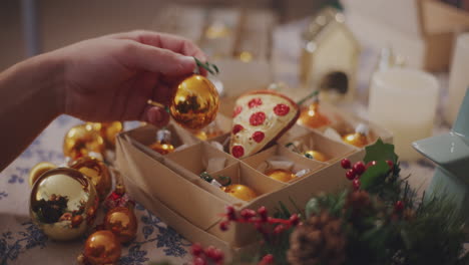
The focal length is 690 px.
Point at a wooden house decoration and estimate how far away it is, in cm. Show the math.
Pixel: (329, 56)
Endpoints: (326, 8), (333, 100)
Apparent size = √((333 − 326)² + (100 − 8)²) = 92 px
Physical size ≈ 12.4 cm
Distance from the camera = focal length × physical size ÷ apparent size = 690 × 12.4 ÷ 92 = 93.0 cm
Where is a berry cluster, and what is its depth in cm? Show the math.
Pixel: (260, 221)
Endpoints: (224, 215), (298, 224)
Apparent size = √((298 − 224)² + (224 − 215)²) = 75 px
Physical size ≈ 6.1 cm
Distance from the camera = focal length × physical size ÷ apparent size = 690 × 6.1 ÷ 75 = 56.1 cm
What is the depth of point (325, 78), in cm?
94.3
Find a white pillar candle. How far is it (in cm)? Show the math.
Pixel: (404, 106)
Endpoints: (398, 68), (413, 160)
Apparent size = √((413 − 398)² + (160 − 68)²) = 93 px
Physical size ≈ 10.5 cm
Distance from the camera = focal length × physical size ÷ apparent size = 690 × 10.5 ÷ 93 = 77.9 cm
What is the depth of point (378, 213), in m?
0.551
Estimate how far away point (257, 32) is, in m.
1.089
